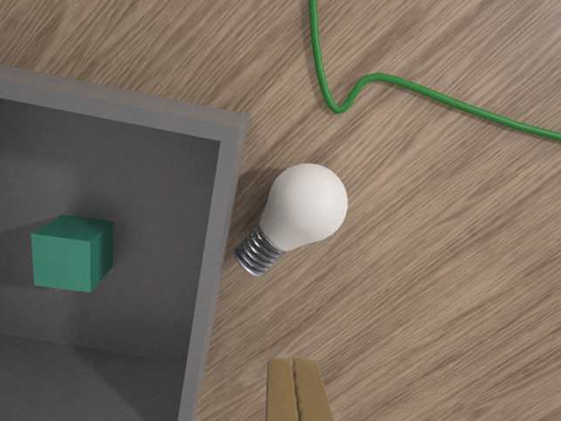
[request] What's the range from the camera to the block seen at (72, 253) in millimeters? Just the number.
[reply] 226
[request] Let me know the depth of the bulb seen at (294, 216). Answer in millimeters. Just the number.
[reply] 213
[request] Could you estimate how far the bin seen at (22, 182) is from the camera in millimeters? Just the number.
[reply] 248
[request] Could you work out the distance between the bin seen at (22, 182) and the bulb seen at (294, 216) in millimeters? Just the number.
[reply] 187
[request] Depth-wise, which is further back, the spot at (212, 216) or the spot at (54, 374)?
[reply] spot at (54, 374)
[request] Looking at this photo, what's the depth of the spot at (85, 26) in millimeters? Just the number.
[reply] 221
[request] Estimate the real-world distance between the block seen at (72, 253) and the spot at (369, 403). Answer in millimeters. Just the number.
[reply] 259
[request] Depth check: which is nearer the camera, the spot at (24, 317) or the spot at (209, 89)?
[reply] spot at (209, 89)
